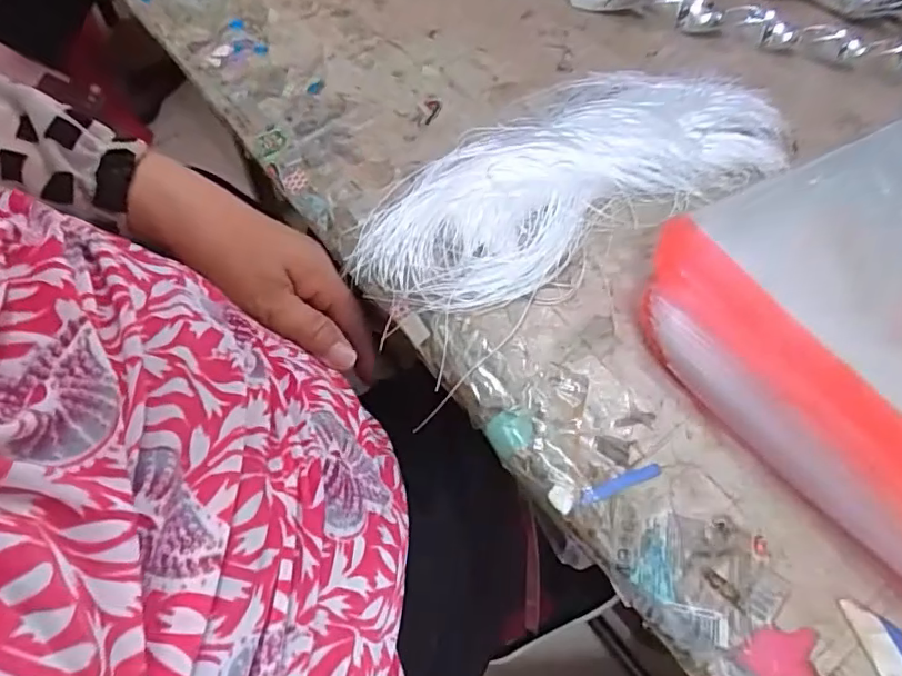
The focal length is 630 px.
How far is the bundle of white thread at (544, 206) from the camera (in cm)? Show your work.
Edge pixels: (369, 285), (759, 92)
Real size ≈ 26.2 cm
Size in pixels = √((759 - 369)² + (285 - 92)²) = 435 px
Distance from the camera = focal length × real size / size in pixels = 630 × 26.2 / 435 = 37.9 cm
